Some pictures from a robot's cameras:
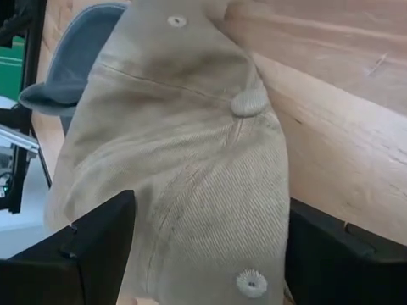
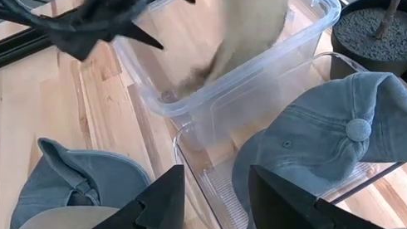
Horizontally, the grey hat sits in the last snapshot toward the right.
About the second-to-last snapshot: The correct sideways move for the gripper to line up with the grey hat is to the left.
